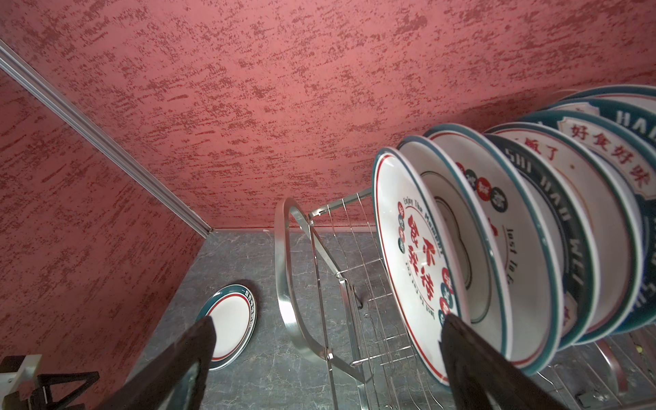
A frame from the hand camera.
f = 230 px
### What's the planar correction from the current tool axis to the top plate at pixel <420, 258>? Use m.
Right: 0.091 m and down: 0.056 m.

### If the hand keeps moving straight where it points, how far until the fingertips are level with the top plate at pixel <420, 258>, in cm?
Roughly 11.2 cm.

